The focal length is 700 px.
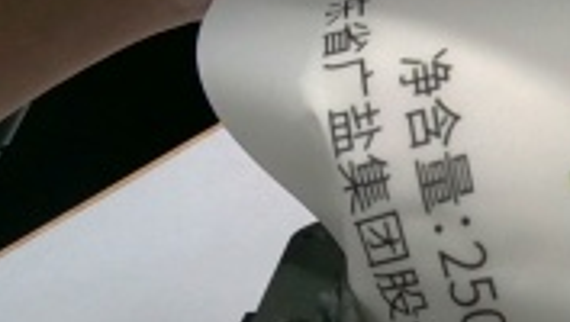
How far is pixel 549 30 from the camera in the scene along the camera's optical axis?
70 mm

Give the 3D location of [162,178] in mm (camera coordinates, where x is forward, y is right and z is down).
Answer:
(435, -69, 12)

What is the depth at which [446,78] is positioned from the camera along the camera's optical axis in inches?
2.84

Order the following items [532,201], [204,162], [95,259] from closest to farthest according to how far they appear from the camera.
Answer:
[532,201] < [95,259] < [204,162]

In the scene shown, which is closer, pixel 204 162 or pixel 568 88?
pixel 568 88

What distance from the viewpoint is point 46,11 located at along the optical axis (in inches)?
5.64

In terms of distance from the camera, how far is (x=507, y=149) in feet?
0.226

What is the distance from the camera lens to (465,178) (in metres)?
0.070

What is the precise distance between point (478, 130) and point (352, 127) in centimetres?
1.4

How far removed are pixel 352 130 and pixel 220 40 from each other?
22mm

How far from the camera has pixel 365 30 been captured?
0.078 meters

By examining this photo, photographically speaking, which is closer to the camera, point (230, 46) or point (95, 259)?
point (230, 46)

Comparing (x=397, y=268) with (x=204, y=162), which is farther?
(x=204, y=162)

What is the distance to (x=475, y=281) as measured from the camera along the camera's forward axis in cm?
7.1

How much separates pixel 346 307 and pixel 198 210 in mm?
310

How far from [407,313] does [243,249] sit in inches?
10.37

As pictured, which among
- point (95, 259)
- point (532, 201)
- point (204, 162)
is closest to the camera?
point (532, 201)

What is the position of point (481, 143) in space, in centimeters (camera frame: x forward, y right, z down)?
(7.0, 2.0, -0.2)

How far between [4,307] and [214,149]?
15.3 cm

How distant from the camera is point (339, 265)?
88 mm

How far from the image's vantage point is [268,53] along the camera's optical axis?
0.083m

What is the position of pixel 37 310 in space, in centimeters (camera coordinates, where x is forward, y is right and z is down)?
(34.3, -11.1, 7.0)
